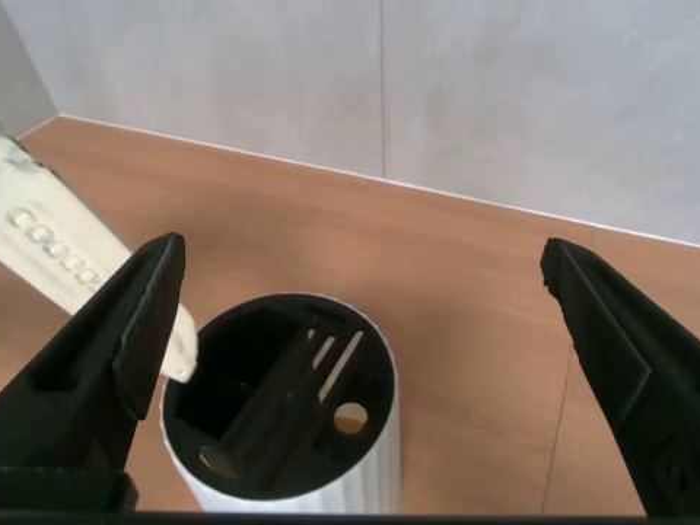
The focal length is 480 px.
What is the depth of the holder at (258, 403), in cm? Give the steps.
Real size: about 14.1 cm
Endpoints: (162, 403), (397, 403)
Apparent size = 397 - 162 = 235 px
Depth = focal length * real size / apparent size = 480 * 14.1 / 235 = 28.8 cm
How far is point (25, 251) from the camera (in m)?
0.203
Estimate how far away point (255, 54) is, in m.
0.736
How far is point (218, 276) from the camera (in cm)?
66.9
